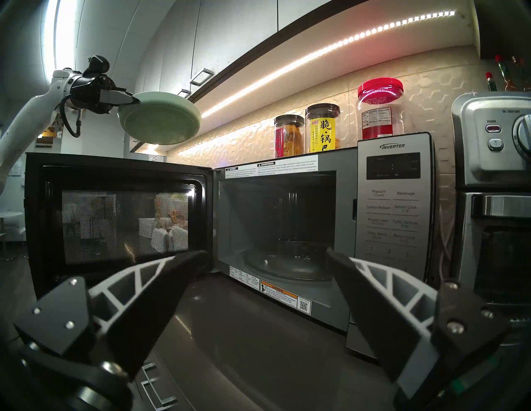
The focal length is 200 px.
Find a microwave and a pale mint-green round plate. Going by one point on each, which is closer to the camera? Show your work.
Microwave: at (266, 220), depth ≈ 71.3 cm
Pale mint-green round plate: at (165, 117), depth ≈ 39.8 cm
Compare the depths: 39.8 < 71.3
Closer to the camera: pale mint-green round plate
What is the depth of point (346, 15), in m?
0.356
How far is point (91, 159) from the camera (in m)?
0.358
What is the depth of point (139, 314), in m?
0.063
